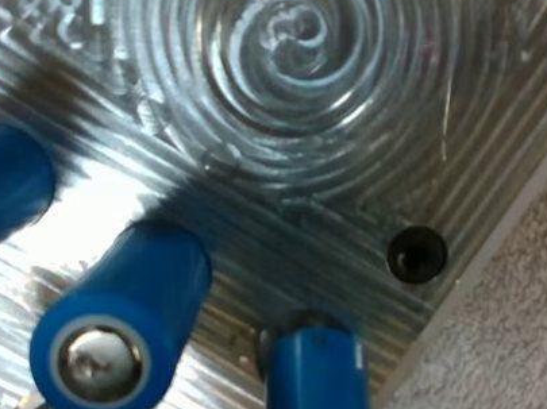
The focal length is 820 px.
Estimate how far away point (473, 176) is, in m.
0.142
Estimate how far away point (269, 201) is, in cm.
14.4
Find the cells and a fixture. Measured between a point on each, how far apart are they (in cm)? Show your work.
Cells: pixel (122, 323), depth ≈ 10.2 cm
Fixture: pixel (507, 120), depth ≈ 13.9 cm
Offset across the image ≈ 6.7 cm
Depth offset = 13.9 - 10.2 = 3.7 cm
Straight-line distance = √(offset across the image² + depth offset²) = √(6.7² + 3.7²) = 7.7 cm
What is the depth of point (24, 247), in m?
0.147
